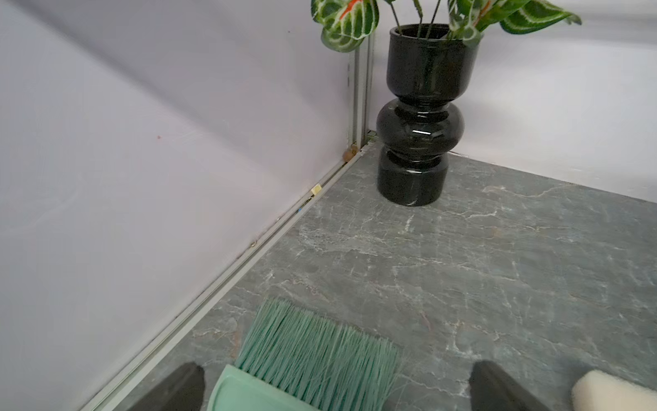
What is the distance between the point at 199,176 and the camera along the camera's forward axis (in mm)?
283

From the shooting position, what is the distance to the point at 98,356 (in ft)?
0.76

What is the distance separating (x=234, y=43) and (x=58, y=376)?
0.996 ft

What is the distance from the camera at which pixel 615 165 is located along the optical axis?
384mm

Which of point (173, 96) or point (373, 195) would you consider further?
point (373, 195)

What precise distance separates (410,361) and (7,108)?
0.31 m

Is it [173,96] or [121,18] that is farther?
[173,96]

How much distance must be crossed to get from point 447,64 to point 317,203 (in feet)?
0.69

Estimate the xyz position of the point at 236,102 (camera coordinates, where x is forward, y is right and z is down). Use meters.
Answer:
(0.299, -0.097, -0.101)

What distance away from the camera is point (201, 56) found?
0.26 metres

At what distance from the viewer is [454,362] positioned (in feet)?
0.72

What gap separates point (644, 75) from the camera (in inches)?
13.18

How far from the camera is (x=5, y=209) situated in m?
0.17

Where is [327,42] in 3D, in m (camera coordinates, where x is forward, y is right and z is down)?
(0.242, -0.001, -0.129)

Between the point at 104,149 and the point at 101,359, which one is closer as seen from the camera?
the point at 104,149

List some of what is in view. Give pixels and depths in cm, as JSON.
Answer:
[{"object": "green brush", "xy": [300, 387], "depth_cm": 20.6}]

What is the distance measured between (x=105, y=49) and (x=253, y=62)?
0.457 feet

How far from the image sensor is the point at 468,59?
0.28m
